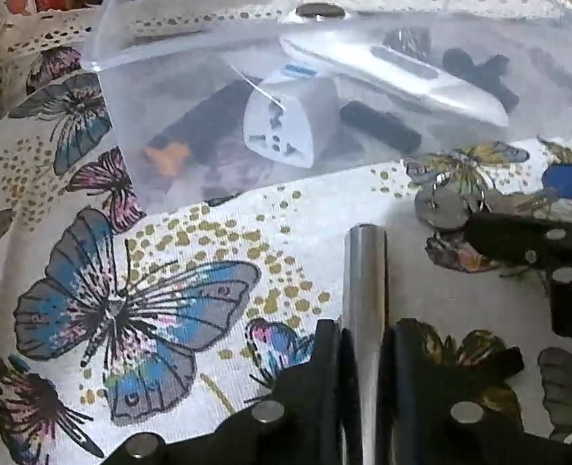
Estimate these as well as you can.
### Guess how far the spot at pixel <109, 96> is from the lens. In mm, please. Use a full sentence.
The spot at pixel <109, 96> sits 124 mm from the camera.

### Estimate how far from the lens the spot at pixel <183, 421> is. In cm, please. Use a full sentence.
The camera sees the spot at pixel <183, 421> at a depth of 11.6 cm.

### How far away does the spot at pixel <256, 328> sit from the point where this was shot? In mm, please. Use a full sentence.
The spot at pixel <256, 328> is at a depth of 138 mm.

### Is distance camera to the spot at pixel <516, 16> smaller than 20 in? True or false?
True

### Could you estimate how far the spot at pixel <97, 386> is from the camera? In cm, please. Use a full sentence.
The spot at pixel <97, 386> appears at a camera distance of 12.2 cm.

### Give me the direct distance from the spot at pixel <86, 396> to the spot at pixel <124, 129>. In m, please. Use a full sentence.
The distance of the spot at pixel <86, 396> from the spot at pixel <124, 129> is about 0.090 m.

